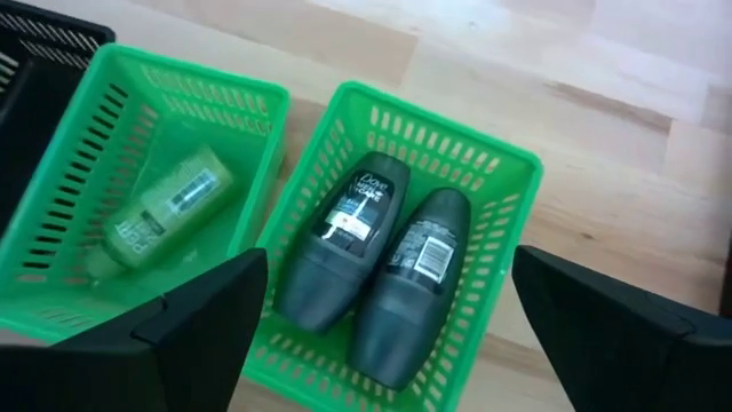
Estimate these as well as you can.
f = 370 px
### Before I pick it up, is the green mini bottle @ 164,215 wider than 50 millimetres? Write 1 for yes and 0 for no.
0

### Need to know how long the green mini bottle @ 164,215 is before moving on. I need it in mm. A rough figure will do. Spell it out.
ninety-eight millimetres

